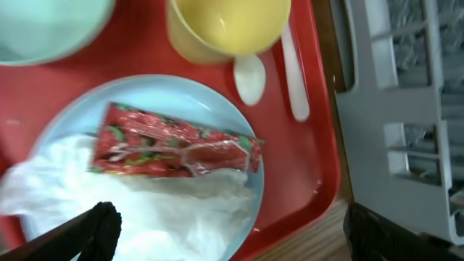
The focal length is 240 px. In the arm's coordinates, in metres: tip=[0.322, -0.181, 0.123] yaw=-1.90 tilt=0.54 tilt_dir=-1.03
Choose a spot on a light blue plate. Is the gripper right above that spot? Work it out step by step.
Light blue plate: at (217, 105)
Going straight down, the gripper lands at: (184, 165)
Offset right in the image ≈ 0.034 m
Offset up in the image ≈ 0.052 m
Image right, in the arm's axes = (cos(yaw), sin(yaw)) = (cos(-1.90), sin(-1.90)) = (-0.323, -0.946)
Image up, in the arm's axes = (-sin(yaw), cos(yaw)) = (0.946, -0.323)
Move = offset right × image right + offset up × image up = 0.034 × (-0.323, -0.946) + 0.052 × (0.946, -0.323) = (0.038, -0.049) m
Target = tip + move = (0.322, -0.181) + (0.038, -0.049) = (0.360, -0.230) m
Distance to move = √(0.038² + (-0.049)²) = 0.062 m
Lined up (within 0.02 m)? 0.062 ≥ 0.02, so no
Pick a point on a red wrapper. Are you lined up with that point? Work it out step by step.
Red wrapper: at (177, 145)
Going straight down, the gripper lands at: (184, 165)
Offset right in the image ≈ -0.005 m
Offset up in the image ≈ 0.016 m
Image right, in the arm's axes = (cos(yaw), sin(yaw)) = (cos(-1.90), sin(-1.90)) = (-0.323, -0.946)
Image up, in the arm's axes = (-sin(yaw), cos(yaw)) = (0.946, -0.323)
Move = offset right × image right + offset up × image up = -0.005 × (-0.323, -0.946) + 0.016 × (0.946, -0.323) = (0.017, 0.000) m
Target = tip + move = (0.322, -0.181) + (0.017, 0.000) = (0.339, -0.181) m
Distance to move = √(0.017² + 0.000²) = 0.017 m
Lined up (within 0.02 m)? 0.017 < 0.02, so yes
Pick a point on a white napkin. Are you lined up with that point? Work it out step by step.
White napkin: at (145, 210)
Going straight down, the gripper lands at: (184, 165)
Offset right in the image ≈ -0.031 m
Offset up in the image ≈ -0.033 m
Image right, in the arm's axes = (cos(yaw), sin(yaw)) = (cos(-1.90), sin(-1.90)) = (-0.323, -0.946)
Image up, in the arm's axes = (-sin(yaw), cos(yaw)) = (0.946, -0.323)
Move = offset right × image right + offset up × image up = -0.031 × (-0.323, -0.946) + (-0.033) × (0.946, -0.323) = (-0.021, 0.040) m
Target = tip + move = (0.322, -0.181) + (-0.021, 0.040) = (0.301, -0.141) m
Distance to move = √((-0.021)² + 0.040²) = 0.045 m
Lined up (within 0.02 m)? 0.045 ≥ 0.02, so no
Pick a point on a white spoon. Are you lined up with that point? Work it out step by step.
White spoon: at (249, 76)
Going straight down, the gripper lands at: (184, 165)
Offset right in the image ≈ 0.066 m
Offset up in the image ≈ 0.081 m
Image right, in the arm's axes = (cos(yaw), sin(yaw)) = (cos(-1.90), sin(-1.90)) = (-0.323, -0.946)
Image up, in the arm's axes = (-sin(yaw), cos(yaw)) = (0.946, -0.323)
Move = offset right × image right + offset up × image up = 0.066 × (-0.323, -0.946) + 0.081 × (0.946, -0.323) = (0.055, -0.089) m
Target = tip + move = (0.322, -0.181) + (0.055, -0.089) = (0.377, -0.270) m
Distance to move = √(0.055² + (-0.089)²) = 0.105 m
Lined up (within 0.02 m)? 0.105 ≥ 0.02, so no
